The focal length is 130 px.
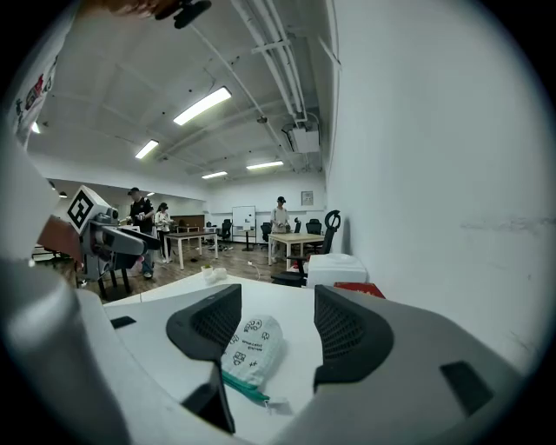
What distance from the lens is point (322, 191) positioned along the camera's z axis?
4.682 metres

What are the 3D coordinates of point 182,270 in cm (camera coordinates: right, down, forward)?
(-206.6, 112.2, 248.8)

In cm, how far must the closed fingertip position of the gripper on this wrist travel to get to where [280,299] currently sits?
45.3

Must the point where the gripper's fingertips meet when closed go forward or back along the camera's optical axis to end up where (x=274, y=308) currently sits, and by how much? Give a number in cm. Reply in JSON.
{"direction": "forward", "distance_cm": 31.5}

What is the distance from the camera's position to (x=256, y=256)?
3.851 m

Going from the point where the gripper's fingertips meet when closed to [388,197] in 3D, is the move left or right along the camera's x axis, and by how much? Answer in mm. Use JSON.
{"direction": "right", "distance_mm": 407}

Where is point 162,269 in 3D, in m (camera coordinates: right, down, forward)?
(-2.573, 1.121, 2.342)

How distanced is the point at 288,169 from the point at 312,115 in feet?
9.465

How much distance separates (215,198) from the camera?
6.075 metres

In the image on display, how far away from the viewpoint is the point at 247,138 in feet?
11.001

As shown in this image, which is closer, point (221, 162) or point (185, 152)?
point (185, 152)

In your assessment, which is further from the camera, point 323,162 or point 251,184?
point 251,184

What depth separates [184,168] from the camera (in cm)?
476.0

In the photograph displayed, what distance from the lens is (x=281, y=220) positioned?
10.954 feet

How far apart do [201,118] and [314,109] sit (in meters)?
2.560

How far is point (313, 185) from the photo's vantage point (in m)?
4.796

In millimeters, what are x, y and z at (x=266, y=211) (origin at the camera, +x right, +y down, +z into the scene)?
(-379, -365, 5361)

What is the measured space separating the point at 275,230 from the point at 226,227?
2941mm

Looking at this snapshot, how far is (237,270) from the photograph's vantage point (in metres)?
2.758

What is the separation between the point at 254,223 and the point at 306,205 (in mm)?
2250

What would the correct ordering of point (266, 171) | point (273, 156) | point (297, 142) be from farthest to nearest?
1. point (266, 171)
2. point (273, 156)
3. point (297, 142)

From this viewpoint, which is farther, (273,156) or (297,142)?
(273,156)

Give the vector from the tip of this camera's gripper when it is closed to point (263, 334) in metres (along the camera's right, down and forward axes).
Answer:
(-0.020, 0.208, 0.140)

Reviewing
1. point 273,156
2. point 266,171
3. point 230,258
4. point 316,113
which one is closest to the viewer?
point 316,113

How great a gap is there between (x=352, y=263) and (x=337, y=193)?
1.335 meters

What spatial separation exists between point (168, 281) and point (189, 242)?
3424 millimetres

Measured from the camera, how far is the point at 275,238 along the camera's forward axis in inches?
106.13
